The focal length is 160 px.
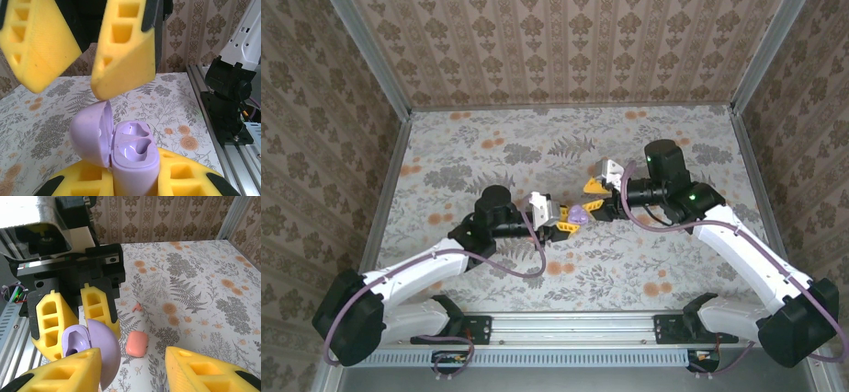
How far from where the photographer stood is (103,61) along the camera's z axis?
0.240 feet

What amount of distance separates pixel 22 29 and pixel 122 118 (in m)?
0.377

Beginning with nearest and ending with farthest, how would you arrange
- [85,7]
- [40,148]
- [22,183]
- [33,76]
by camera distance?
1. [33,76]
2. [85,7]
3. [22,183]
4. [40,148]

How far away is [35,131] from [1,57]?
420mm

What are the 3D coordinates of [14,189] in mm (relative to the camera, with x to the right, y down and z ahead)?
(-232, 180, 312)

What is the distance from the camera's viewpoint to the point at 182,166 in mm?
68

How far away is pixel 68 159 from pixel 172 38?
0.547 m

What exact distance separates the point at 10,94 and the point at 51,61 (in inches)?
26.62

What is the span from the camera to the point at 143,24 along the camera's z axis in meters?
0.071

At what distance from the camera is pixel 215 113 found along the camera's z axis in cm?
40.8

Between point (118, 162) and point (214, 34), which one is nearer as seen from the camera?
point (118, 162)

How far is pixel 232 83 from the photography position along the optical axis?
0.322m

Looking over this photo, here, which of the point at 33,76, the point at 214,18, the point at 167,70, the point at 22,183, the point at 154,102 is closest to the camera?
the point at 33,76

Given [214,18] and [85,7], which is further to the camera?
[214,18]

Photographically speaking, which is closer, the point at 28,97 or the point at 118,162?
the point at 118,162

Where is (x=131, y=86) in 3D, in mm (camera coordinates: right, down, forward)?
(0, -6, 86)

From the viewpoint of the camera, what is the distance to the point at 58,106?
525 mm

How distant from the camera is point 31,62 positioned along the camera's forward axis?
84mm

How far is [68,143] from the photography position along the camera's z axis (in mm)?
393

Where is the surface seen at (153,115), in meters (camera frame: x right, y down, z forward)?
(0.060, 0.049, 0.447)

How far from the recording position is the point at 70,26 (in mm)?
117

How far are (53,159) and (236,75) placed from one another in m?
0.432
